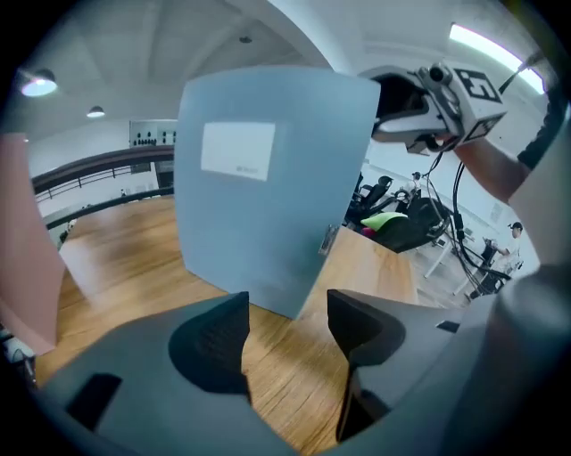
Tell me the distance from the viewpoint to the box seen at [268, 204]. Give it in cm.
Answer: 13.8 centimetres.
Camera-to-pixel [389, 178] range in cm?
Answer: 158.5 centimetres.
What distance is pixel [227, 279] from the camera at in cm?
Answer: 20.6 centimetres.
Distance between the box seen at [268, 204] and pixel [227, 279] please
Give it in cm.
Answer: 15.3 centimetres.
Pixel [378, 271] further away than pixel [357, 241]? (Y/N)
Answer: N.
